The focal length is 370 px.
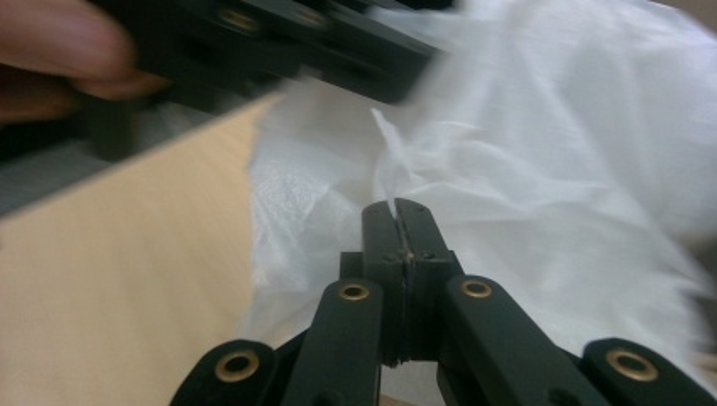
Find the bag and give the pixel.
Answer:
[543, 170]

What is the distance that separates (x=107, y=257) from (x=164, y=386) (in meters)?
0.168

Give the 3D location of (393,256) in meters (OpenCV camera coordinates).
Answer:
(0.008, 0.012, 0.081)

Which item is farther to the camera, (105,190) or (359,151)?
(105,190)

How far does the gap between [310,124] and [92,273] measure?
373 millimetres

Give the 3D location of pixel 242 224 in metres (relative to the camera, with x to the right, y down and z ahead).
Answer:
(-0.133, 0.024, 0.425)

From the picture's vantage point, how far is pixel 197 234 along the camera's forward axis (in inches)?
16.58

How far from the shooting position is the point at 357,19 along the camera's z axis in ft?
0.362

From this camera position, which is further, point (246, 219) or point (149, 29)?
point (246, 219)

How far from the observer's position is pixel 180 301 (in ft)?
1.238

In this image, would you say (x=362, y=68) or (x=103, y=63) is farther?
(x=362, y=68)

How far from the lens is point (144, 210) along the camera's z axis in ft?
1.455

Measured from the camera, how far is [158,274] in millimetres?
396

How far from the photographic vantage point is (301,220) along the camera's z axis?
161mm

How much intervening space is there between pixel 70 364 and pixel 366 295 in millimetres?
415

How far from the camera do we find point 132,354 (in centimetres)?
35.1

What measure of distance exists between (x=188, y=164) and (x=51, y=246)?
176mm

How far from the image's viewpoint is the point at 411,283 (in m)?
0.080
